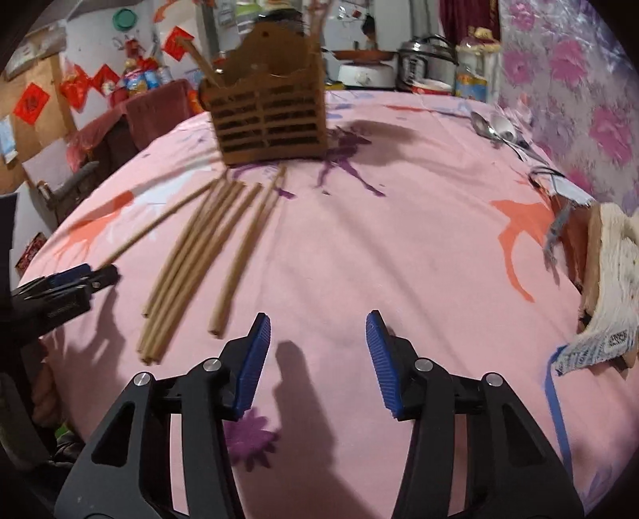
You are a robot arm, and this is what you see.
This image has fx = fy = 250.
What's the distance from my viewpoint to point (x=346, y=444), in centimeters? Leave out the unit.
8.7
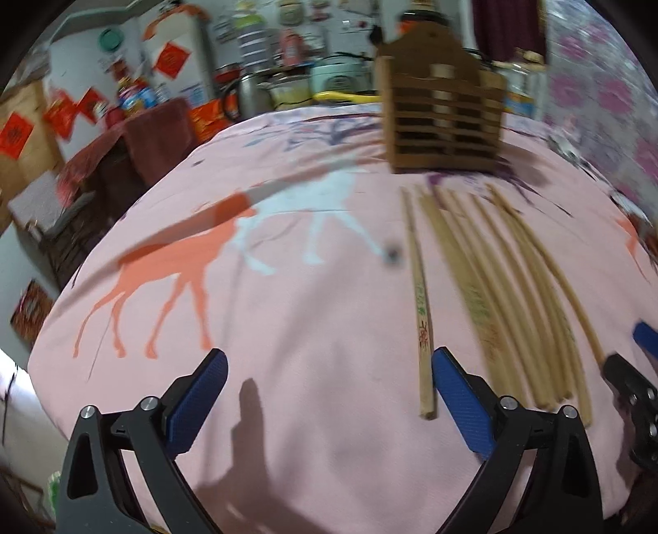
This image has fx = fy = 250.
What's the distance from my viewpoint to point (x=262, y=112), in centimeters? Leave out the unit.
80.4
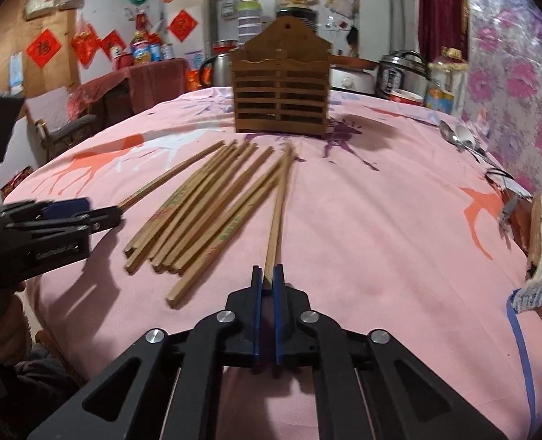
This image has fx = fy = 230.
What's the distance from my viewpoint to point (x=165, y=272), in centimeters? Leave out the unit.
13.0
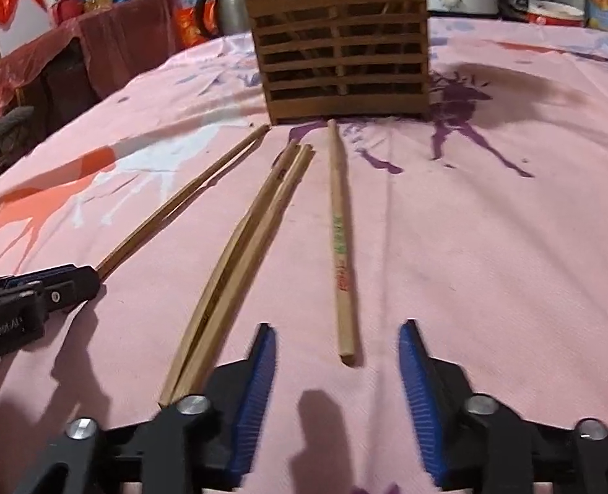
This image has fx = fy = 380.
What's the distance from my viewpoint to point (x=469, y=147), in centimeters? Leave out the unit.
23.6
